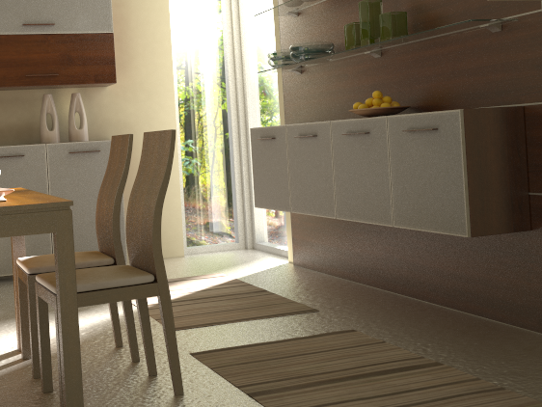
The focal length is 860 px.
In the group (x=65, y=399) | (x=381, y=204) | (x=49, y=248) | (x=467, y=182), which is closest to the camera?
(x=65, y=399)

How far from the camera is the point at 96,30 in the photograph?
21.3 ft

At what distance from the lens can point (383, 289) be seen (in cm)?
527

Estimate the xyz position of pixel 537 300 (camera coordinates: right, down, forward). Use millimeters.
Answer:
(1205, 434, 4024)

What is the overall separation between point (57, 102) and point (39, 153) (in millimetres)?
570

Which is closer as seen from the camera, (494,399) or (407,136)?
(494,399)

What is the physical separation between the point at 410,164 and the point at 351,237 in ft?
4.62

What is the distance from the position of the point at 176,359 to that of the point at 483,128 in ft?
5.60

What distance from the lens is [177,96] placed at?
23.8ft

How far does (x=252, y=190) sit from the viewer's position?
7.43 m

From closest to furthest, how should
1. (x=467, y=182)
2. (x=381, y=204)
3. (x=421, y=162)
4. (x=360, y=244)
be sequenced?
(x=467, y=182) → (x=421, y=162) → (x=381, y=204) → (x=360, y=244)

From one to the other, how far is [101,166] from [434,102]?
2938 millimetres

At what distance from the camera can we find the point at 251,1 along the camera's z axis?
7137mm

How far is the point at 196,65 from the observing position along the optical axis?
23.9ft

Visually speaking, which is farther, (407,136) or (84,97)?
(84,97)

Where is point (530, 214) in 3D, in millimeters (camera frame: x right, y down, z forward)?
(1178, 46, 4002)

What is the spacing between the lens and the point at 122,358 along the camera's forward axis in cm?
392

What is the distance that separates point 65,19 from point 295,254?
98.2 inches

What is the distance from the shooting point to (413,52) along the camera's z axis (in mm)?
4731

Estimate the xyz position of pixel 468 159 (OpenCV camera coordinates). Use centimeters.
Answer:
(87, -20, 386)

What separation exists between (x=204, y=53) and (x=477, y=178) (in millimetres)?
3935

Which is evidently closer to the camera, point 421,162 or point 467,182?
point 467,182

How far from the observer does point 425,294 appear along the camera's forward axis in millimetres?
4854
